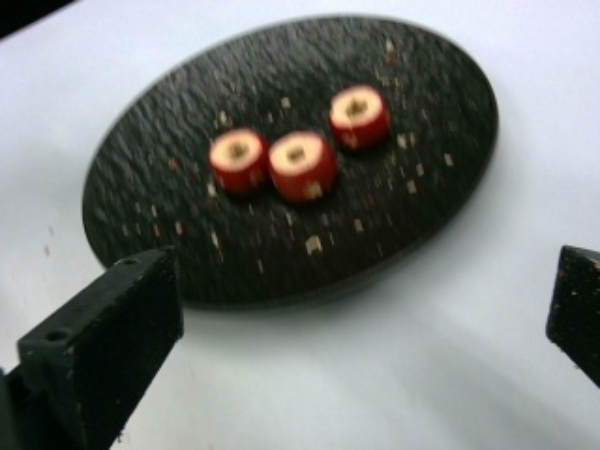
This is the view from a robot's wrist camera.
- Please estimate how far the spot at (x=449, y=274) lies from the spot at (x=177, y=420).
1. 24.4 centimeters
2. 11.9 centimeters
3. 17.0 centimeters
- 2
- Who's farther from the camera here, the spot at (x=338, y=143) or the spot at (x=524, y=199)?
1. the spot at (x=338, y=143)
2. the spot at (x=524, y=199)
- 1
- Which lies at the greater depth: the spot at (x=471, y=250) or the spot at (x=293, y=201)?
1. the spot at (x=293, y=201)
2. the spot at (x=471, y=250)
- 1
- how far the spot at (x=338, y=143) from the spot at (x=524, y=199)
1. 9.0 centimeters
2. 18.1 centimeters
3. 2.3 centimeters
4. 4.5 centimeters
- 1
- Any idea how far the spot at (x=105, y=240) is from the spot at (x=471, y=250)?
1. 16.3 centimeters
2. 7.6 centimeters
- 1
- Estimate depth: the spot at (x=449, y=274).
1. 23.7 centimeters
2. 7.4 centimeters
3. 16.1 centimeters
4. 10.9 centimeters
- 3
